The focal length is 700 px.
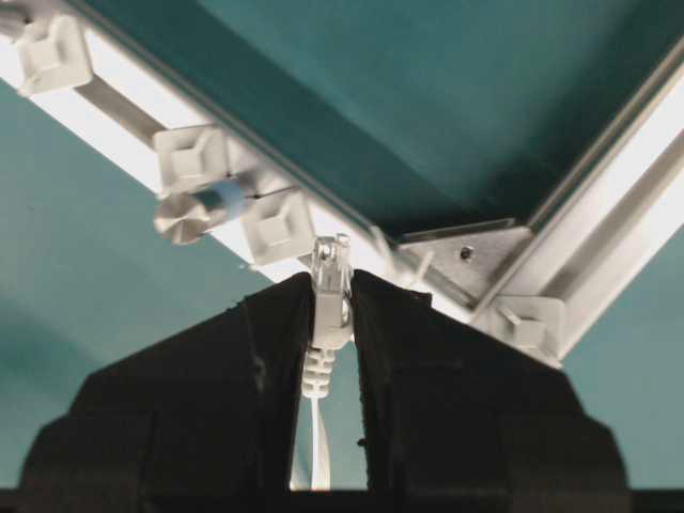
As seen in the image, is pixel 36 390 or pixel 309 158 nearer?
pixel 309 158

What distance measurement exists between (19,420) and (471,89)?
0.203 m

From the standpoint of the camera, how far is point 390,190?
23.2 cm

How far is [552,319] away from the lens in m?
0.200

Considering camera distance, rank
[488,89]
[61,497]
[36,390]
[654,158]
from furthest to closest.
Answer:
1. [36,390]
2. [488,89]
3. [654,158]
4. [61,497]

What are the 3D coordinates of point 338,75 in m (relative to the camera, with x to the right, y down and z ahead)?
(0.000, -0.062, 0.227)

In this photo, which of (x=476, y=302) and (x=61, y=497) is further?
(x=476, y=302)

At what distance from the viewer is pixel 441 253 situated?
20.9 cm

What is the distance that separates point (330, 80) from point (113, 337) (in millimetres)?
120

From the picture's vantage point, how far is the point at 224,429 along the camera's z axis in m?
0.075

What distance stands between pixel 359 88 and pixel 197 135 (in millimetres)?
58

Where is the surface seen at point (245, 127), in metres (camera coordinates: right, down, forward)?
(-0.030, -0.045, 0.226)

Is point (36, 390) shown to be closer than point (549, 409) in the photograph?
No

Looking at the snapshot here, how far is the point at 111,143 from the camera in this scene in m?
0.210

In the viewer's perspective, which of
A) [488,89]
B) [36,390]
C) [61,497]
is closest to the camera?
[61,497]

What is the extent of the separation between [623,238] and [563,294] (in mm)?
23

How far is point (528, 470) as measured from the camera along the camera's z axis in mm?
70

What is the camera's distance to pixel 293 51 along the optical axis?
22.7cm

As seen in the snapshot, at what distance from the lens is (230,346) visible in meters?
0.095

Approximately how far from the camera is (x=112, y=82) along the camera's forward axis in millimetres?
206

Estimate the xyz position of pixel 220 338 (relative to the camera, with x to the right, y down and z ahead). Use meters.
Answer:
(-0.016, 0.010, 0.098)

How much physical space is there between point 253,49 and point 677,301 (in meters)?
0.163

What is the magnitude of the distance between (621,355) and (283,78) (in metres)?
0.147
